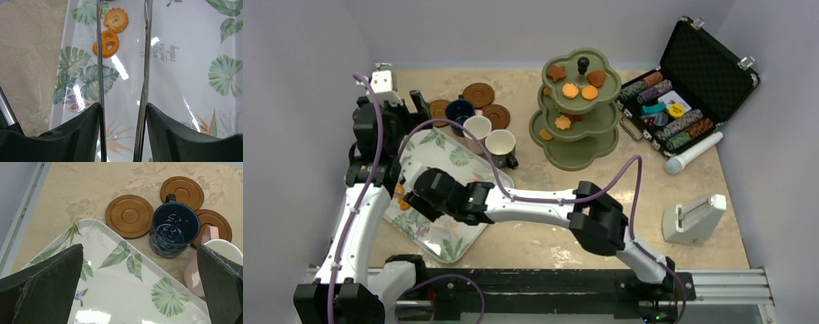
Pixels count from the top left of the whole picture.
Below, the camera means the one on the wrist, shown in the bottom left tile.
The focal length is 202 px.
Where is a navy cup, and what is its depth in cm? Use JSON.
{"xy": [174, 228], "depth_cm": 43.0}
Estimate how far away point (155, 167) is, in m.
0.54
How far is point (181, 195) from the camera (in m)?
0.49
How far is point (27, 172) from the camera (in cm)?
50.3
